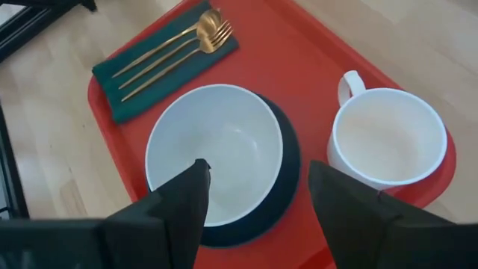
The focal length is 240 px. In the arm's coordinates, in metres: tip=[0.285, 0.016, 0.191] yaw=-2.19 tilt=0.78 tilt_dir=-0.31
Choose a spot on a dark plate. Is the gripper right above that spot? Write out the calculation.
Dark plate: at (287, 179)
Where the gripper would land: (295, 207)
Gap right in the image ≈ -0.003 m
Gap up in the image ≈ 0.026 m
Image right, in the arm's axes = (cos(yaw), sin(yaw)) = (cos(-2.19), sin(-2.19)) = (-0.580, -0.814)
Image up, in the arm's axes = (-sin(yaw), cos(yaw)) = (0.814, -0.580)
Move = gap right · image right + gap up · image up = -0.003 · (-0.580, -0.814) + 0.026 · (0.814, -0.580) = (0.023, -0.013) m
Goal = tip + move = (0.285, 0.016) + (0.023, -0.013) = (0.308, 0.003) m
Distance to move = √(0.023² + (-0.013)²) = 0.026 m
Lined up (within 0.02 m)? 0.026 ≥ 0.02, so no
